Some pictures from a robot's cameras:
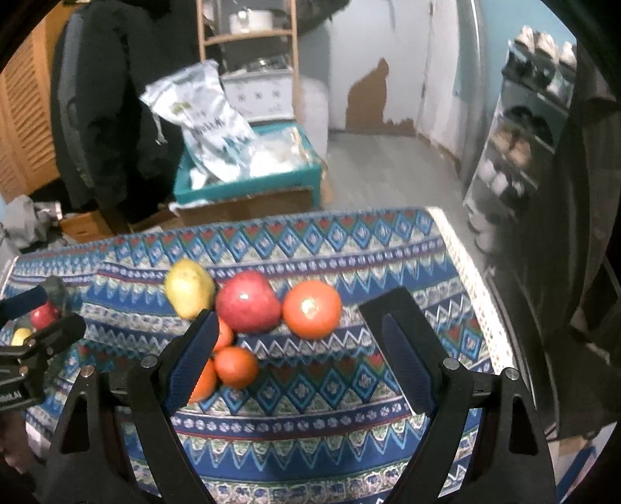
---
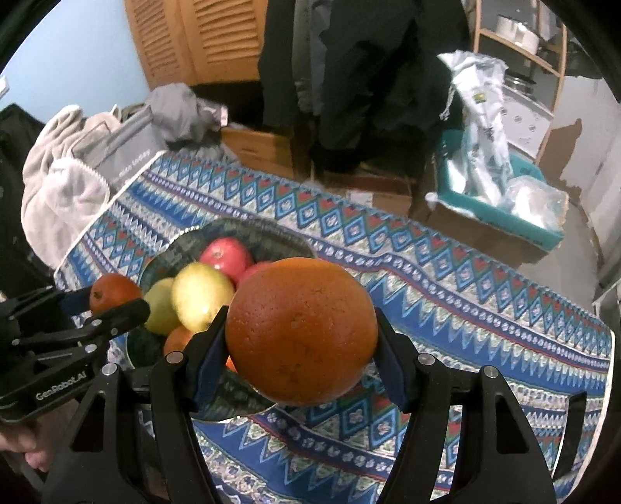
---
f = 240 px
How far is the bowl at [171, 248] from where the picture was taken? approx. 11.6 in
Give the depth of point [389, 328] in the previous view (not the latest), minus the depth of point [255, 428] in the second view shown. -3.6 in
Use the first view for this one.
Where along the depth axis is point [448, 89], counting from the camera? approx. 43.1 in
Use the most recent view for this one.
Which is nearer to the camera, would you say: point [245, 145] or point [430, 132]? point [430, 132]
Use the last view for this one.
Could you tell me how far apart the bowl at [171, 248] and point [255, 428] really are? approx. 9.8 in
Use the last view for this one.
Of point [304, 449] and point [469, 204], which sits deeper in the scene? point [469, 204]
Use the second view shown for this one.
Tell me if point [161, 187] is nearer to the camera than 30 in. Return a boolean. true
